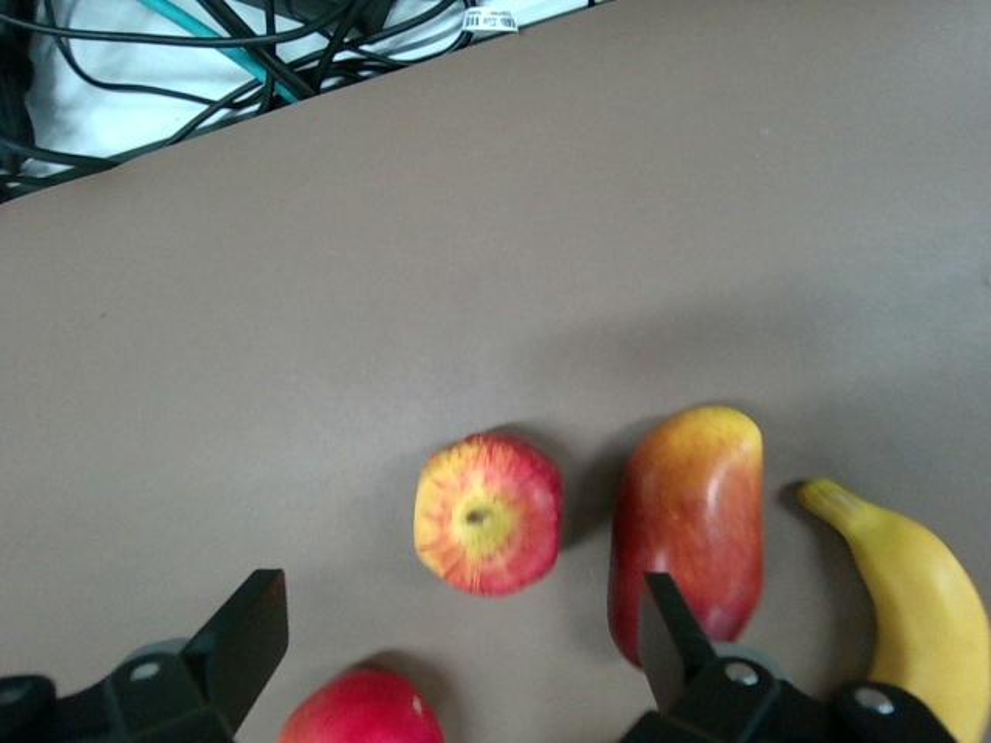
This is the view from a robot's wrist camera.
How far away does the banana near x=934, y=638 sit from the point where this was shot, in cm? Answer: The camera is 25.3 centimetres from the banana near x=934, y=638.
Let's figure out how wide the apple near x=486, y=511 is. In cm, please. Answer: Looks like 6.0 centimetres.
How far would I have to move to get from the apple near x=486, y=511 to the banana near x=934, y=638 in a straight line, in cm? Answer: Straight line: 19.8 centimetres.
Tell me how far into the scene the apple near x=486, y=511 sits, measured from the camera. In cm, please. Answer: Depth: 25.0 centimetres.
